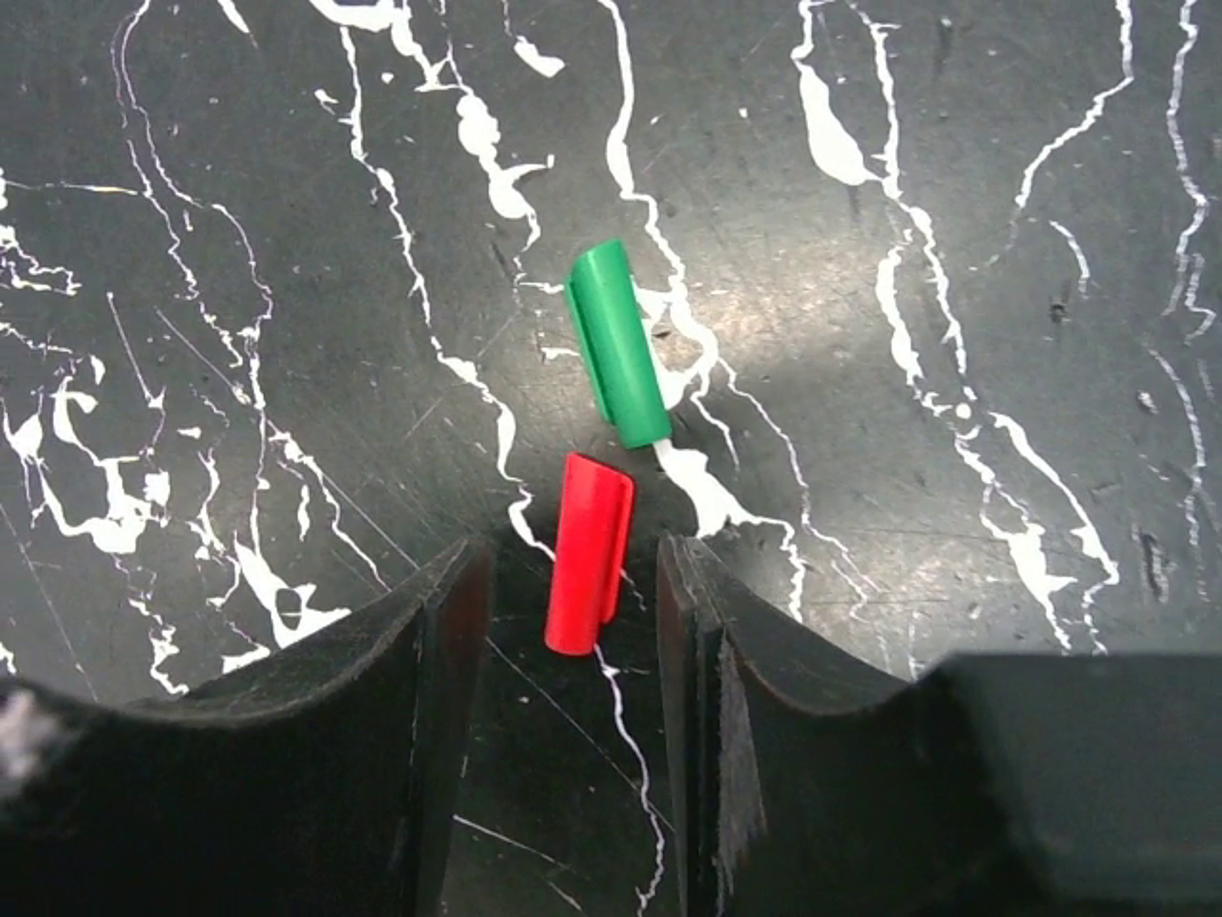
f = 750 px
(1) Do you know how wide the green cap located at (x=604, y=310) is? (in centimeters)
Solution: 1.5 centimeters.
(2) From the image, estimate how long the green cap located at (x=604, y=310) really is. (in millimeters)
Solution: 40 millimeters.
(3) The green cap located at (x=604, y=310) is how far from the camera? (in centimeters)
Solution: 15.2 centimeters.
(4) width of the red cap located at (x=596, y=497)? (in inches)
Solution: 0.6 inches.
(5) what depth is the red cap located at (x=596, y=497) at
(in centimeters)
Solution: 15.5 centimeters.
